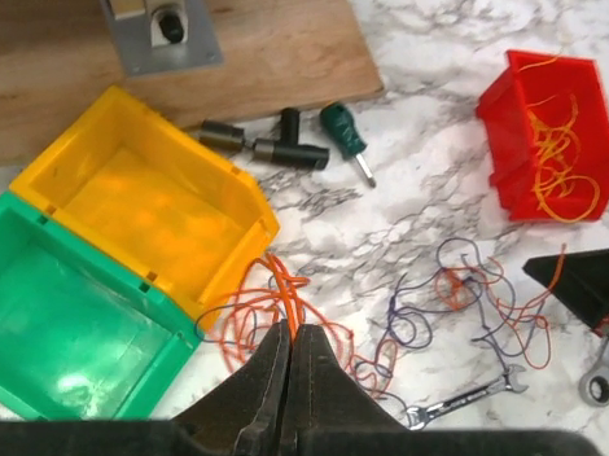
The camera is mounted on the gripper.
Q: Moving sideways, through which edge could the wooden board at (x=13, y=53) leave the frame after the shorter trip: right or left?
1) right 2) left
A: 2
Q: Sharing only one half of the picture, right or left, which half would mostly show the open-end wrench at (x=419, y=416)?
1) left 2) right
A: 2
